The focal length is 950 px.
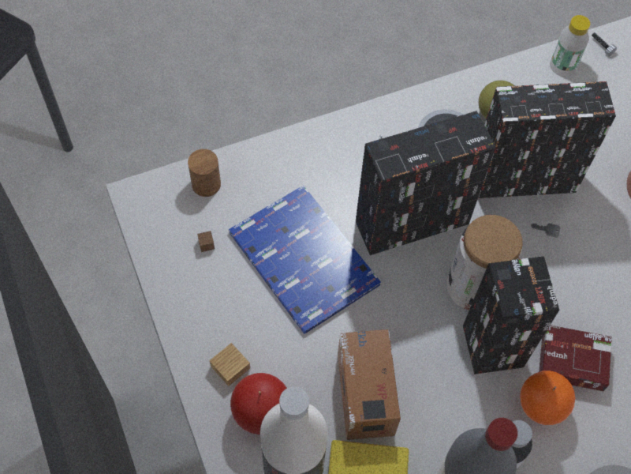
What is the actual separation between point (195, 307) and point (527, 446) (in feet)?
1.613

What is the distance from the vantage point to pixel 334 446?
1226mm

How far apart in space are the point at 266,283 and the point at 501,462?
47.1 centimetres

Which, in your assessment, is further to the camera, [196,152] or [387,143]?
[196,152]

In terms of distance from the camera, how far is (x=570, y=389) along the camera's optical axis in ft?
4.074

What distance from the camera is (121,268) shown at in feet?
7.754

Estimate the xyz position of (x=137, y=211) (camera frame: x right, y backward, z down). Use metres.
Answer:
(-0.264, -1.415, -0.038)

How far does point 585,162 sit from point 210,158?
0.540 meters

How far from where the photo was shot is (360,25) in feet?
8.990

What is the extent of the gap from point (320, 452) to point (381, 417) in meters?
0.154

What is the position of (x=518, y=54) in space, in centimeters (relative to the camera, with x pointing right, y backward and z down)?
(33.4, -156.8, -29.9)

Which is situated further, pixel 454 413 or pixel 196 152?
pixel 196 152

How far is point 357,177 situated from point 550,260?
1.019ft

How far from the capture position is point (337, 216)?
1419mm

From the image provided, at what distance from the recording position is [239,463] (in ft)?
4.082

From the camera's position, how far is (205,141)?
254.5 cm

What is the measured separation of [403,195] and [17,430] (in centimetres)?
130.4

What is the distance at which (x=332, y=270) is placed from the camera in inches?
53.76

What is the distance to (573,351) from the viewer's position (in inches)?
51.11

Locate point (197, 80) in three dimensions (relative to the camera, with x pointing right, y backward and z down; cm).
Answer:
(-32.6, -263.6, -43.1)
